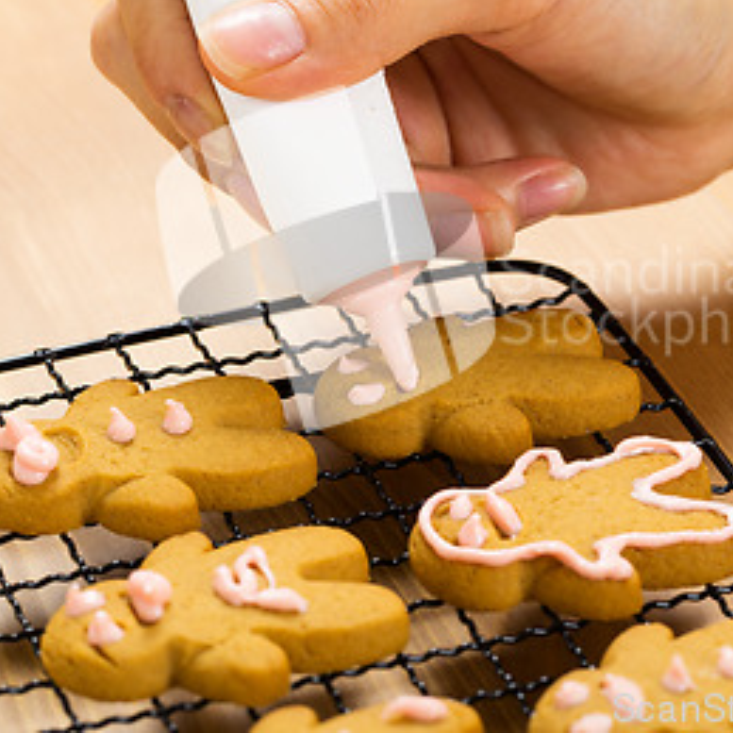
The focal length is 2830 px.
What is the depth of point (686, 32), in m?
0.587
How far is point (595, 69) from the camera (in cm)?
59.1
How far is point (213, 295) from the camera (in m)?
0.578
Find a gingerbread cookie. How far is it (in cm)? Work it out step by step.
Position in the image: (227, 618)
Opposite edges: (41, 646), (394, 595)
Size in the image = sqrt((394 - 41)^2 + (646 - 595)^2) = 357 px
True size ≈ 6.0 cm
Distance from the camera = focal length * true size / size in the image = 2830 * 6.0 / 357 = 47.6 cm
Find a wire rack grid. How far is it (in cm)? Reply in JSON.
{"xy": [369, 499], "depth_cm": 52.7}
